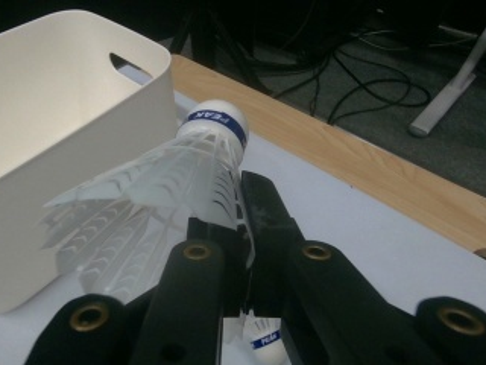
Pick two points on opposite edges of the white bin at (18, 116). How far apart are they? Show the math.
Real size ≈ 27.4 cm
Opposite edges: (29, 23), (29, 297)
Size in pixels = 297 - 23 = 274 px
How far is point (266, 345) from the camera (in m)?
0.25
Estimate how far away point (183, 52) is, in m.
1.58
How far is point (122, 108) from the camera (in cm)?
25.2
